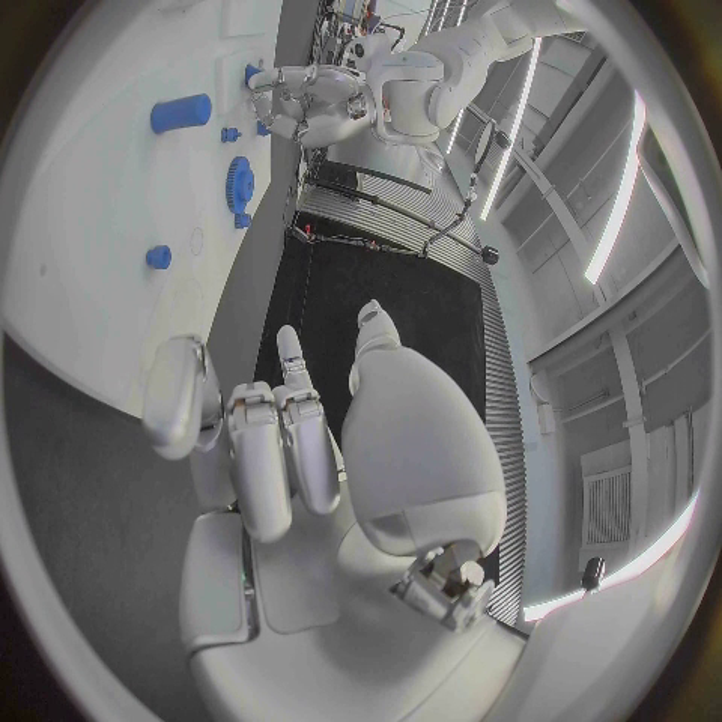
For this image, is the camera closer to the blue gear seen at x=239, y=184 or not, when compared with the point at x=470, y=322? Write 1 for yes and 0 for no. 1
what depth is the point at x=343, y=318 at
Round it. 0.97 m
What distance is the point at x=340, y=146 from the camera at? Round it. 0.57 m
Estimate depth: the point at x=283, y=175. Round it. 0.43 m
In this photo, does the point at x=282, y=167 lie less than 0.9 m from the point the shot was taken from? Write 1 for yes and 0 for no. 1
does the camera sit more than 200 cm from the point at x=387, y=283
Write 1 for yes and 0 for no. 0
